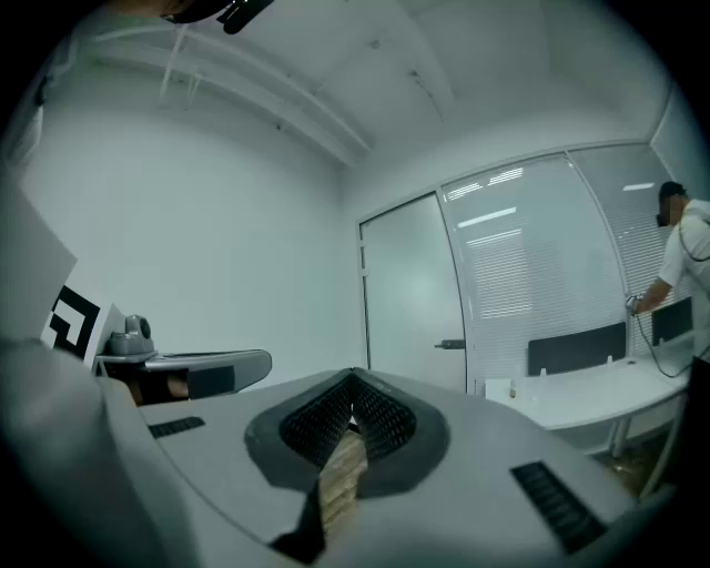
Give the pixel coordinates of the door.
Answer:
(412, 300)

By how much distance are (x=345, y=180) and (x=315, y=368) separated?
7.925 feet

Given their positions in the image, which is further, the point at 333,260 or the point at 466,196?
the point at 333,260

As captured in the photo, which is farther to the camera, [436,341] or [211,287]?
[436,341]

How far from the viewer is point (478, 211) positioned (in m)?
1.099

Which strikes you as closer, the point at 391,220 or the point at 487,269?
the point at 487,269

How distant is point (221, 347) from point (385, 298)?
1.400 meters

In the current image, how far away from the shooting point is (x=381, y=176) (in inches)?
69.87

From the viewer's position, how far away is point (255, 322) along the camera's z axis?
3.713 ft

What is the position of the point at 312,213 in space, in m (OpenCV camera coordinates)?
(-0.478, -0.795, 1.755)

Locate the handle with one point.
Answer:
(449, 346)

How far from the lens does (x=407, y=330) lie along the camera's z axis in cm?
139.9

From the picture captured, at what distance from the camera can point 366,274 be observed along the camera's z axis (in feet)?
5.813

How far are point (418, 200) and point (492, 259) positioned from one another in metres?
0.865

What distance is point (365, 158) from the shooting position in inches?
77.91

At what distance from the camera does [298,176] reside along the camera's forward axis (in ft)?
5.490

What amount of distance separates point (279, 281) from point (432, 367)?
4.790 ft

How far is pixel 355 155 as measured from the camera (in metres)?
2.024

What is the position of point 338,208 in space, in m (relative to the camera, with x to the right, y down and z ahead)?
(-0.218, -1.035, 2.133)
